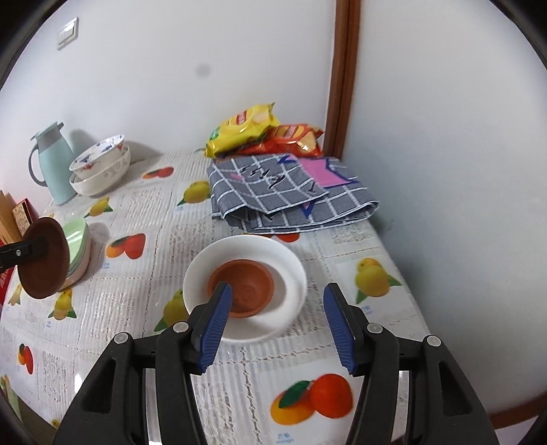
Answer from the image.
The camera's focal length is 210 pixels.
How far away does the spot at pixel (399, 281) sit from the point where this was shot? (in inches) Spell it out. ten inches
Find the distance between the spot at pixel (425, 192) and the camera. (in inches) Spell it out. thirteen inches
Distance, the spot at pixel (245, 366) to the spot at pixel (175, 297)? (in inches) Spell it out. five inches
Where along the depth axis is the spot at pixel (245, 366), counting from the camera? (in inches) Spell it out. seven inches
What is the distance between the camera and the spot at pixel (175, 297)? (in inches) Spell it out. nine inches
Please report the distance between the lens and the spot at pixel (156, 218). (in inches) Spell it out. thirteen inches
Guess how far the spot at pixel (282, 211) is from the lens. (in inches) Spell it out. thirteen inches
What is the distance between the spot at pixel (399, 281) and the spot at pixel (425, 192), measured point to point? (in inches) Spell it out. eight inches
